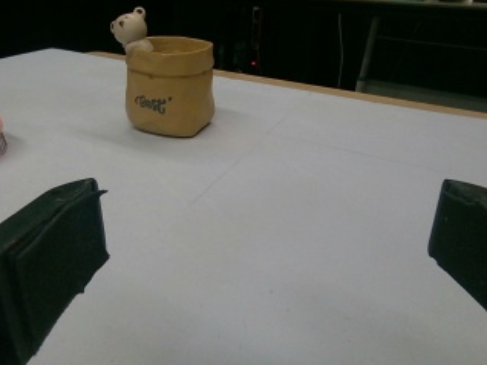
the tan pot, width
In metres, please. Edge to edge, the tan pot spans 0.074 m.
